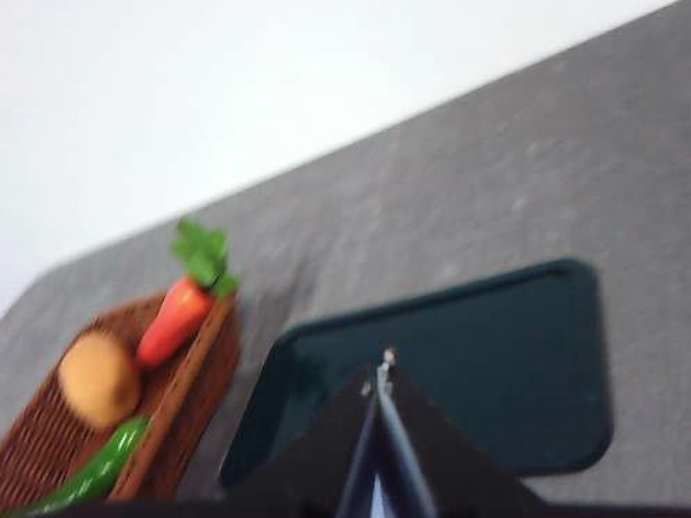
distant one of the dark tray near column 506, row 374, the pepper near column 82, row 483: the pepper
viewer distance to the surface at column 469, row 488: 82 millimetres
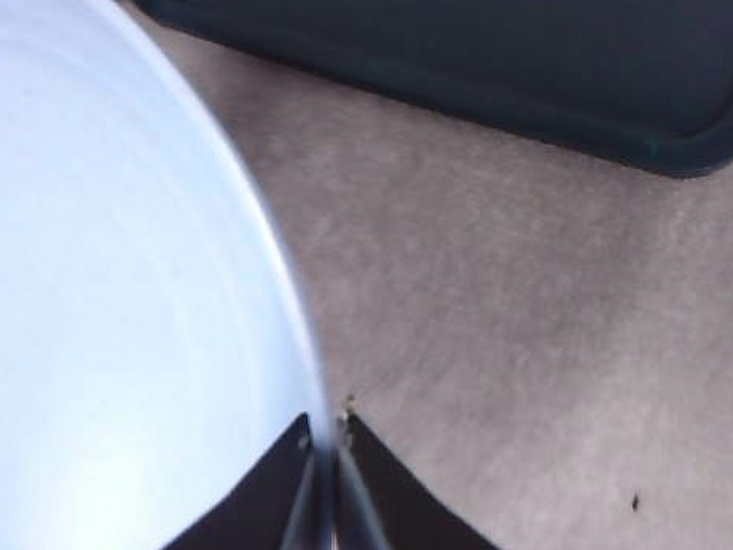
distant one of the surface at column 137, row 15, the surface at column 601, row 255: the surface at column 137, row 15
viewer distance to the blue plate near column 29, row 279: 167 millimetres
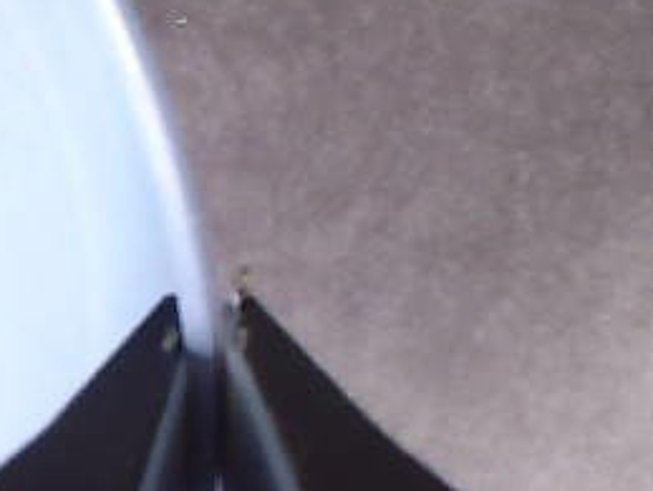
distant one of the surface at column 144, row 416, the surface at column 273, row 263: the surface at column 273, row 263
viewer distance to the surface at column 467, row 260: 308 millimetres
